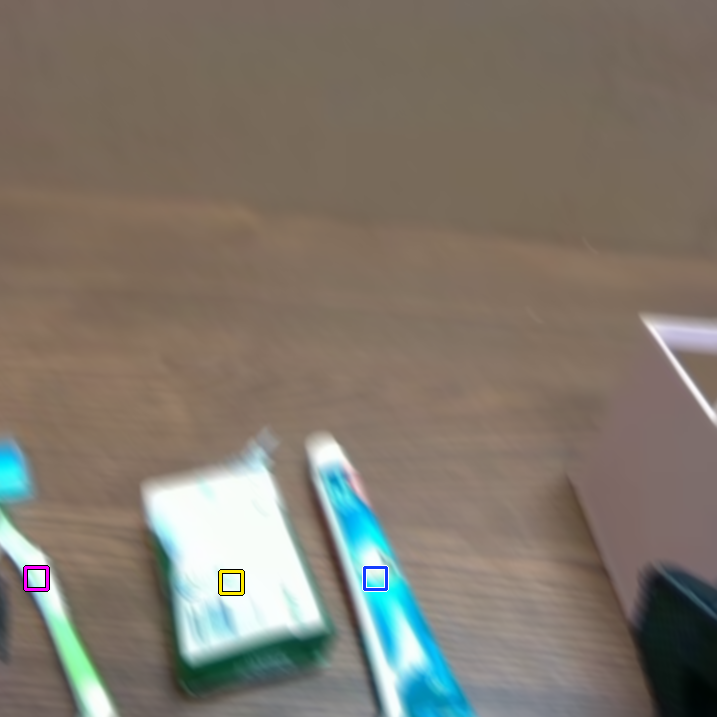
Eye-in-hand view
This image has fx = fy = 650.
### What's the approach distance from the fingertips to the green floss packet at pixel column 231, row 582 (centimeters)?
~11.1cm

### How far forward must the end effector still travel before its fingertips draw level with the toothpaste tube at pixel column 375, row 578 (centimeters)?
~12.9cm

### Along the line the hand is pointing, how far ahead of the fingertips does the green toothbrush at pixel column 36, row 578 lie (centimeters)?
~12.4cm

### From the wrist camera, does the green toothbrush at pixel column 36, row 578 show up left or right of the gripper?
left

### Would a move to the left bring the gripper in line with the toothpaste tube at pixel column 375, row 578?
no

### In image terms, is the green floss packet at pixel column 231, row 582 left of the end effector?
yes

